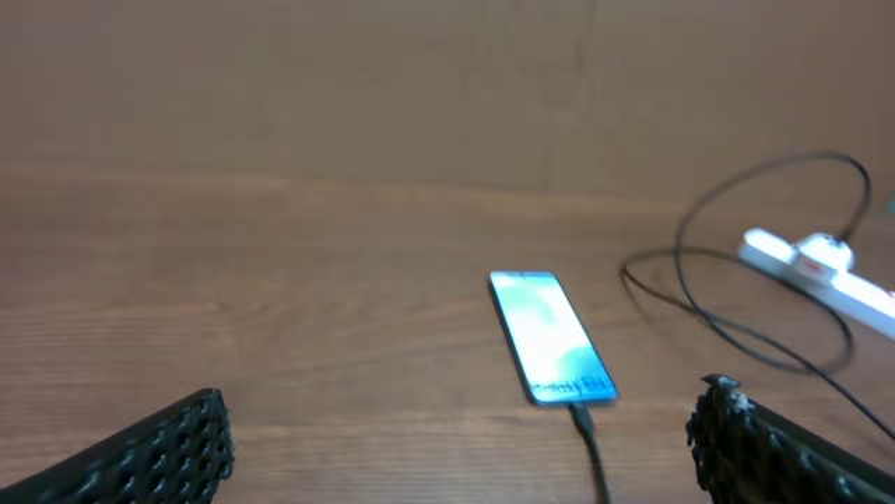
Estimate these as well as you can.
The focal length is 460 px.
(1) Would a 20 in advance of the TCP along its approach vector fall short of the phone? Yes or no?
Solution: No
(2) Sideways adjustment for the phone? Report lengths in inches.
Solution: Right 3.8 in
